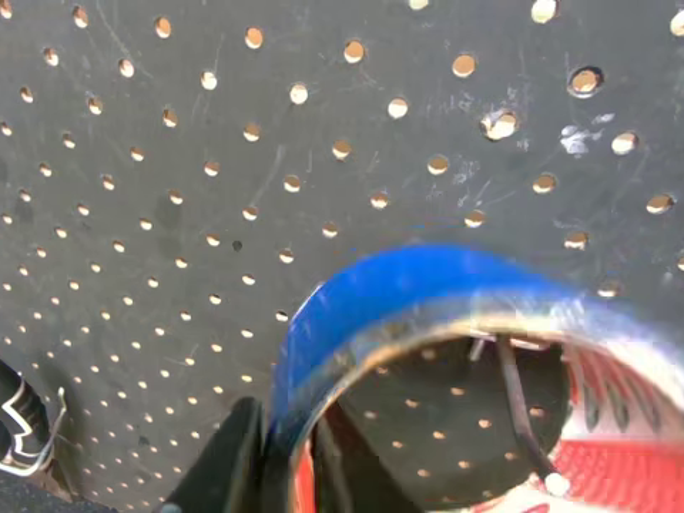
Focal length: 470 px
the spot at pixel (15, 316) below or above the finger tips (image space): above
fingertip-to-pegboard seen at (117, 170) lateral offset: left: 6.3 cm
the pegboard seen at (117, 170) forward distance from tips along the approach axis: 9.1 cm
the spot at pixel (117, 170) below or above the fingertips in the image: above
